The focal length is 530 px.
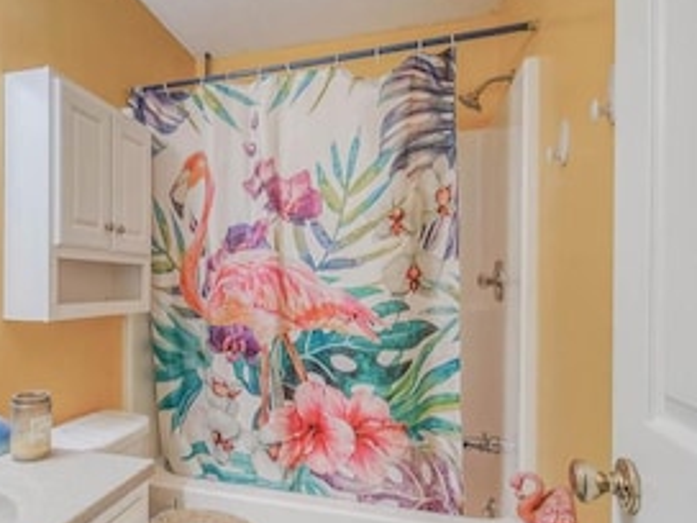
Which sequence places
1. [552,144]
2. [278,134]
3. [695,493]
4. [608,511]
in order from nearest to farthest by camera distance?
[695,493], [608,511], [552,144], [278,134]

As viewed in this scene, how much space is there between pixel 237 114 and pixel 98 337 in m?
0.95

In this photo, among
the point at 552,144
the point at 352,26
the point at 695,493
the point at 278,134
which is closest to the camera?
the point at 695,493

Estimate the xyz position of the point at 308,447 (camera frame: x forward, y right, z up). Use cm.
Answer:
(184, -17, -67)

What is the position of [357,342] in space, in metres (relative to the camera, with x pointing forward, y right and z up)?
(1.85, 0.00, -0.29)

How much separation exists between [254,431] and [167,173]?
1028 millimetres

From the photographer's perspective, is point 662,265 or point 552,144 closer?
point 662,265

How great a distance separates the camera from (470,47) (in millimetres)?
2481

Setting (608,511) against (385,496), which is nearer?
(608,511)

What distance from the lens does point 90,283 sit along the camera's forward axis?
1663mm

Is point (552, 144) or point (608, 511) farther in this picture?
point (552, 144)

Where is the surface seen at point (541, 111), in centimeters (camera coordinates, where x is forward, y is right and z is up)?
(174, 50, 40)

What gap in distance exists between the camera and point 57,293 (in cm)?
138

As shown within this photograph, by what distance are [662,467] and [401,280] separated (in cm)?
120

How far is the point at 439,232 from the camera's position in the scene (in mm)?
1882

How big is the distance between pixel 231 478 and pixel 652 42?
1.72 m

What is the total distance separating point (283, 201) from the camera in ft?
6.29

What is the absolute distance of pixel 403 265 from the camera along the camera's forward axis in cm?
185

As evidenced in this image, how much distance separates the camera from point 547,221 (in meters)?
1.66

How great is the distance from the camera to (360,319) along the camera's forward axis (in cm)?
185

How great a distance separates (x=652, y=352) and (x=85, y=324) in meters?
1.57

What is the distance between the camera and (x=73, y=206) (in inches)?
54.3

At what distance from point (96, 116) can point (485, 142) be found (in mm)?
1487
